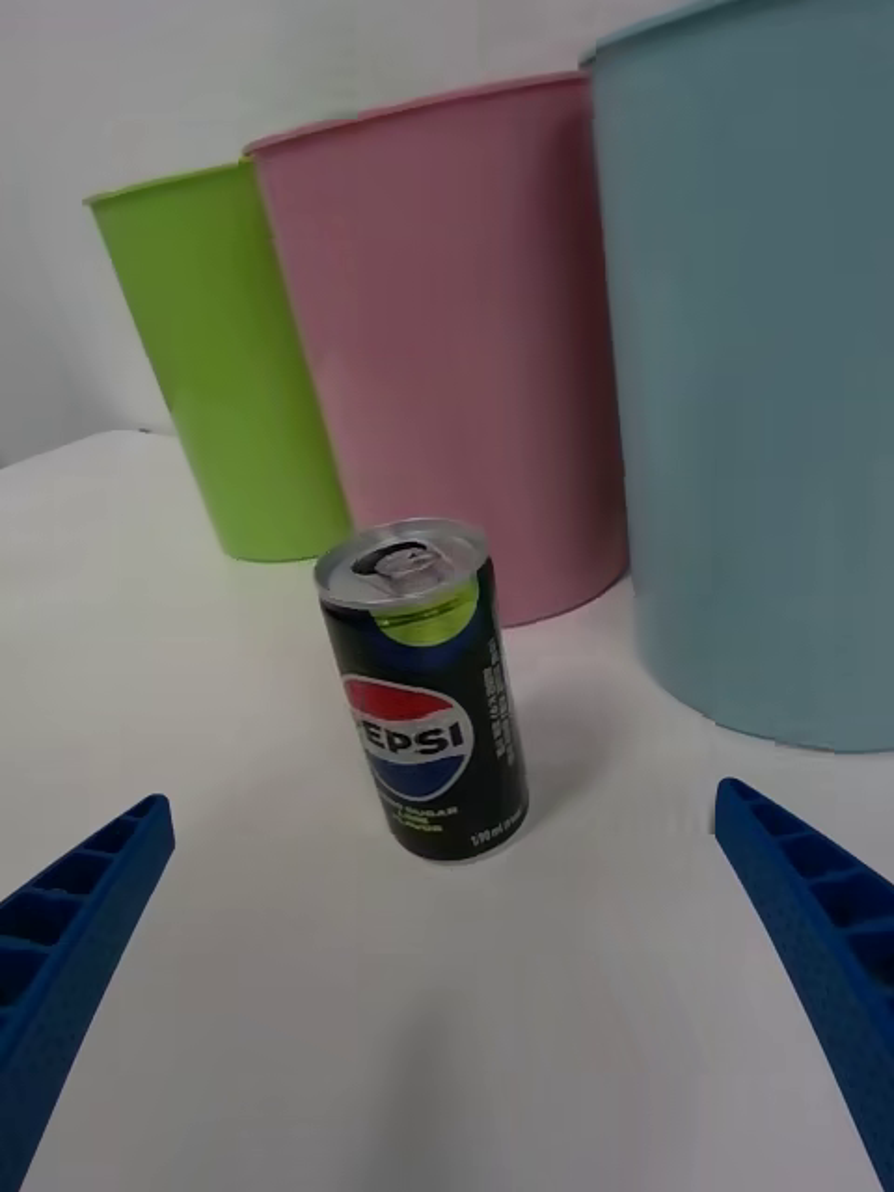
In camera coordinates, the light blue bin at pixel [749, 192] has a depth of 18.1 cm.
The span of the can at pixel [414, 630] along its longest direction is 11.2 cm.
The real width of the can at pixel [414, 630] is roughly 4.8 cm.
